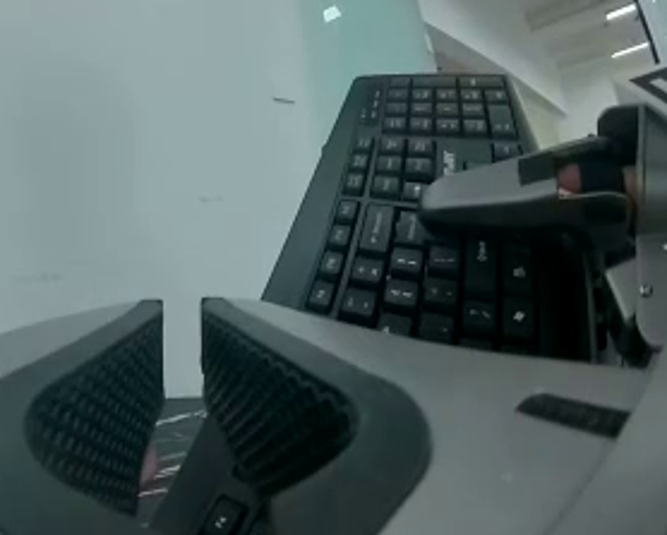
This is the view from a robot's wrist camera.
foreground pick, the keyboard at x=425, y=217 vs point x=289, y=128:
The keyboard at x=425, y=217
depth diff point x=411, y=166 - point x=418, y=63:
-1.200 meters
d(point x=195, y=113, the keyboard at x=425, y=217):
0.705 meters
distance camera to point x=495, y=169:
0.204 meters
